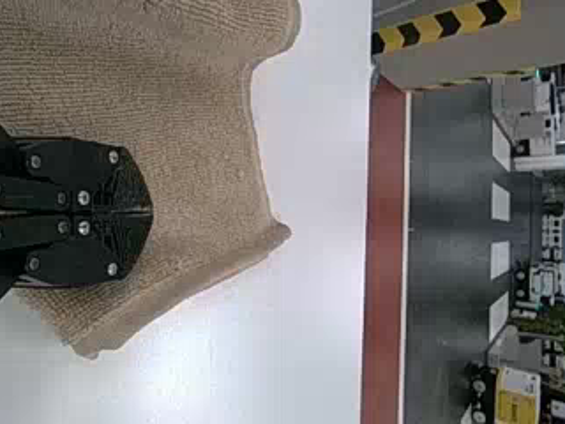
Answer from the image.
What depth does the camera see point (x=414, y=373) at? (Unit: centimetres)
Close to 308.3cm.
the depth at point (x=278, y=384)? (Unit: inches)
Roughly 12.2in.
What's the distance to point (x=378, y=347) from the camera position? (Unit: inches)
The depth is 101.7in.
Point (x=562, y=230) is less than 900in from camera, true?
yes
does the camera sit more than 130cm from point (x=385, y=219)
yes
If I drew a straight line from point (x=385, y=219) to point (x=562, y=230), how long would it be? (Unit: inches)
Roughly 487.7in in a straight line.
